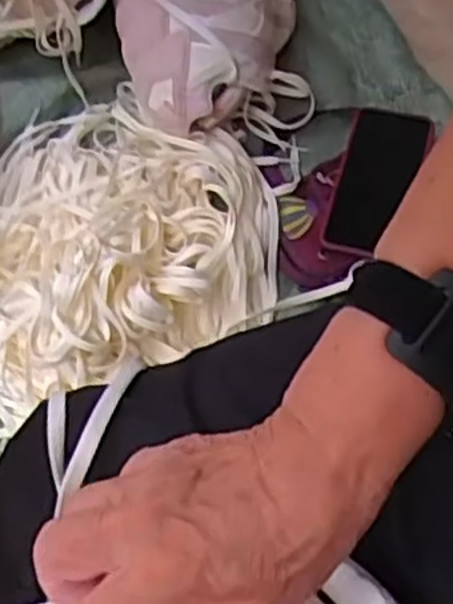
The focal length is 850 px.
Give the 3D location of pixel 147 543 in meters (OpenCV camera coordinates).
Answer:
(-0.026, 0.081, 0.298)

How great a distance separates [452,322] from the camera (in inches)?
11.41

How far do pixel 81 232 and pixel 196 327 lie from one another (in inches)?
5.31

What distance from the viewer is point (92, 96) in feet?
2.971

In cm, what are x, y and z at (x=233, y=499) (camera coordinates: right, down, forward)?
(0.3, 6.8, 30.1)

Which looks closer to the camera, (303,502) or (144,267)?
(303,502)

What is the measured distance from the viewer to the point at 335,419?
292 mm

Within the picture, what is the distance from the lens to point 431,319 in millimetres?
287

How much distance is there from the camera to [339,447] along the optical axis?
293 mm

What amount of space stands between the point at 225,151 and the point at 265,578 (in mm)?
593

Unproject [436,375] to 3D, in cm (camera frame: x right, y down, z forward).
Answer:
(7.3, 2.5, 29.3)

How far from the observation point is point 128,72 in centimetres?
88.5

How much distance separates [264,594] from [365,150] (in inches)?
24.43

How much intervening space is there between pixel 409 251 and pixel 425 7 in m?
0.783

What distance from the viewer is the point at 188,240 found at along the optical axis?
2.631ft

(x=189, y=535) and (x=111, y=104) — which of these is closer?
(x=189, y=535)

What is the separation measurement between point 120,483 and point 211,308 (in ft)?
1.527

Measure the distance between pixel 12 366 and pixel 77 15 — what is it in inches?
13.87

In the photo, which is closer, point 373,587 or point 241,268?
point 373,587

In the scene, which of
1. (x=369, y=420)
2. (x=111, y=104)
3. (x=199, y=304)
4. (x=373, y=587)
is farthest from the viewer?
(x=111, y=104)

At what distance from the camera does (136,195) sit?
79.8cm

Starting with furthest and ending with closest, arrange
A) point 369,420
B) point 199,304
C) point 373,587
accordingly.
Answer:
point 199,304 > point 373,587 > point 369,420

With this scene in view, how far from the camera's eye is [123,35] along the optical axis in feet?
2.831
